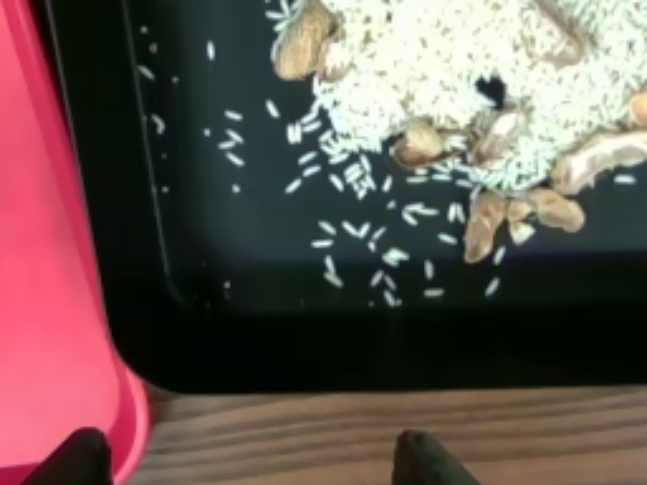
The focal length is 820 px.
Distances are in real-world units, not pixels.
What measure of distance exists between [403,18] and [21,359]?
193 mm

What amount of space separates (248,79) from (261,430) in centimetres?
13.6

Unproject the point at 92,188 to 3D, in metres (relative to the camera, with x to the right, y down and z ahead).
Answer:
(-0.072, -0.017, 0.250)

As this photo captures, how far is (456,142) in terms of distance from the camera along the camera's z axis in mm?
264

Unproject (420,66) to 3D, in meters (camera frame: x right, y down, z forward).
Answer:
(0.030, -0.055, 0.255)

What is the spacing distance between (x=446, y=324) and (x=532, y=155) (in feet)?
0.215

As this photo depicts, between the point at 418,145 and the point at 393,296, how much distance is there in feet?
0.190

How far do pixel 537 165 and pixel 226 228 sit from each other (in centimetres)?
10.6

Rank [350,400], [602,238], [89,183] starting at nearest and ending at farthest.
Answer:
[89,183] < [602,238] < [350,400]

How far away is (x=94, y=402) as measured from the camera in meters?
0.319

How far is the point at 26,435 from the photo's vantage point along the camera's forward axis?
328mm

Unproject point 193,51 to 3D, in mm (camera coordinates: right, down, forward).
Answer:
(-43, -63, 262)

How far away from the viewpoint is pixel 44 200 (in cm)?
28.8

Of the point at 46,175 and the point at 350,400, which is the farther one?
the point at 350,400

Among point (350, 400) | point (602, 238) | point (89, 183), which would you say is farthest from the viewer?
point (350, 400)

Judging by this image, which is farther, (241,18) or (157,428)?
(157,428)

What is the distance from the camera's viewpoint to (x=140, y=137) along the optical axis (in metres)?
0.272

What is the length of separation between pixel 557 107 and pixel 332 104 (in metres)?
0.070

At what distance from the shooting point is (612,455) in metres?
0.313

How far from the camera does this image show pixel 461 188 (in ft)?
0.898

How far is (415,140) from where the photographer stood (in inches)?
10.27

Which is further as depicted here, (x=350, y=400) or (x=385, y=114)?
(x=350, y=400)

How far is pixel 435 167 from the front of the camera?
27.2cm
